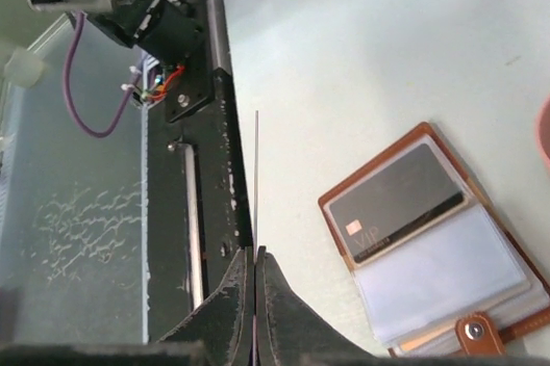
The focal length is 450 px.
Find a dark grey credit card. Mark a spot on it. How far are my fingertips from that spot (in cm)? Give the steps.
Where the fingertips would meet: at (255, 260), depth ≈ 14.9 cm
Dark grey credit card: at (404, 193), depth ≈ 31.5 cm
Forward = object depth - fingertip depth = 31.5 - 14.9 = 16.6 cm
Right of the fingertips ≈ 10.3 cm
Down from the fingertips ≈ -2.8 cm
Total distance = sqrt(forward^2 + right^2 + down^2) = sqrt(16.6^2 + 10.3^2 + (-2.8)^2) = 19.7 cm
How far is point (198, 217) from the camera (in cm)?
45.1
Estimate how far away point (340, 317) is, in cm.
32.8
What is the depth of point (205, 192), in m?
0.46
